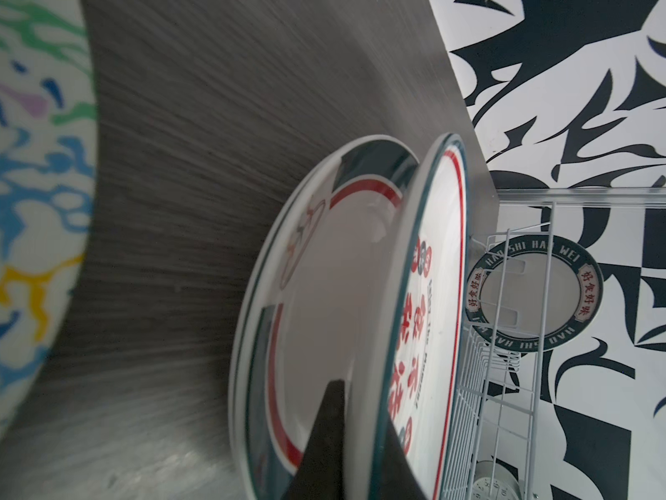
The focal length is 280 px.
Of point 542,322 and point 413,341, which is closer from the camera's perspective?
point 413,341

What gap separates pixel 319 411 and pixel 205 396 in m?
0.060

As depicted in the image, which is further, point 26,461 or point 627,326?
point 627,326

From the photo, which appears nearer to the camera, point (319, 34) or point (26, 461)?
point (26, 461)

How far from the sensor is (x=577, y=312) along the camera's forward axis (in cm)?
33.6

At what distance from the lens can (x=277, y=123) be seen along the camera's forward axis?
128 mm

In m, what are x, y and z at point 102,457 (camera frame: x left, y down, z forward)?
(0.069, 0.058, 0.092)

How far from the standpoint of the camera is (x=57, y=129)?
6.7 centimetres

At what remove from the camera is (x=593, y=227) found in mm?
638

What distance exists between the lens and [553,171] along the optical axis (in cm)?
59.5

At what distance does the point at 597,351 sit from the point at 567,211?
316 mm

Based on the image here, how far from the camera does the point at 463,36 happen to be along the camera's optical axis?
1.035 feet

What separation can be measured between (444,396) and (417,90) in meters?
0.241

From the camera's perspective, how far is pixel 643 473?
545 mm

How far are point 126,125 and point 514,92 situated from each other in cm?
48.3

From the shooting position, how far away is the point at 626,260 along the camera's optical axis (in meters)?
0.596

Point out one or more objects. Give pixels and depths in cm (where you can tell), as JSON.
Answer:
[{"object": "racked plate", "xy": [533, 298], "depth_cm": 38.7}, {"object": "banded plate", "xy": [321, 281]}]

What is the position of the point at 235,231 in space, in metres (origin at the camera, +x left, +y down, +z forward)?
(0.040, -0.007, 0.118)
